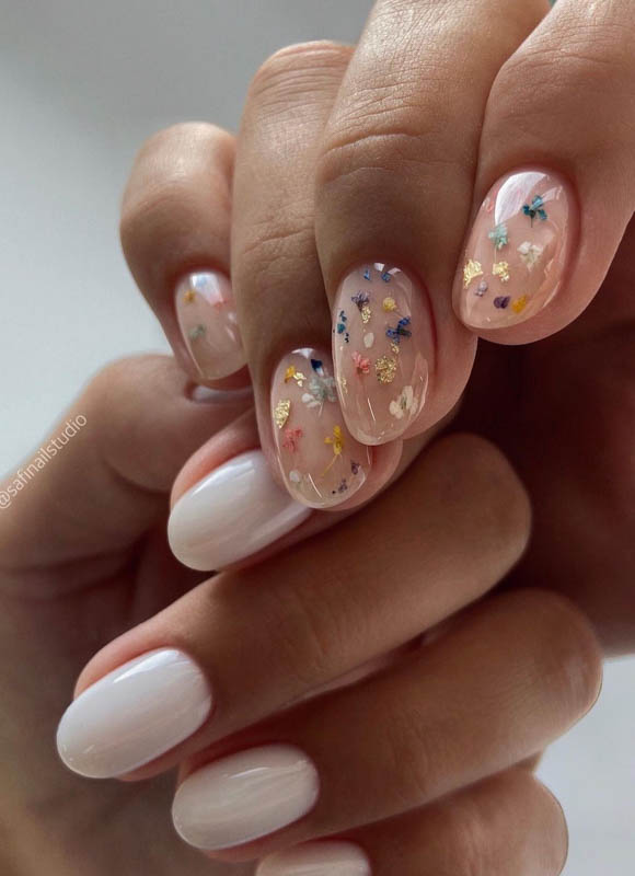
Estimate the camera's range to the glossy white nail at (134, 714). 12.8 cm
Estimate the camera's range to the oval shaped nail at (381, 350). 10.8 cm
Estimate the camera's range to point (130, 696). 12.8 cm
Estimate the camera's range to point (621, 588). 14.9 cm
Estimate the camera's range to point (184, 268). 13.2 cm
